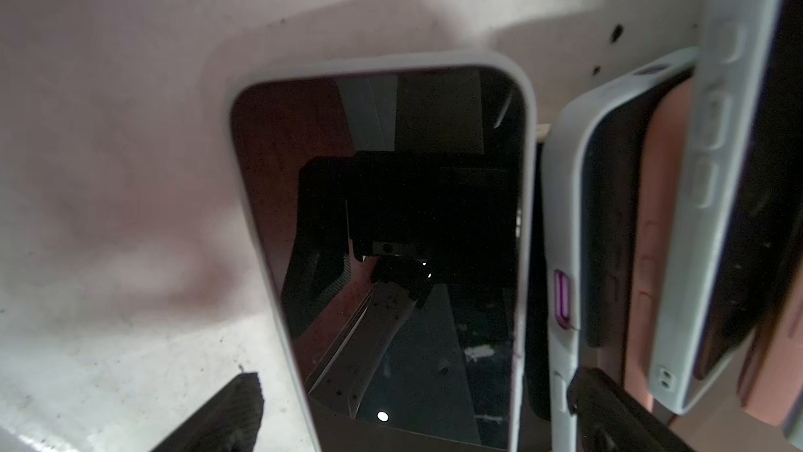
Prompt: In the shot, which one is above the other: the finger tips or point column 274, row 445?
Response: the finger tips

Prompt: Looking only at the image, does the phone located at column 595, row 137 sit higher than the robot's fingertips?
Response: yes

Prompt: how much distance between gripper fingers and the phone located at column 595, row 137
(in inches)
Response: 3.1 inches

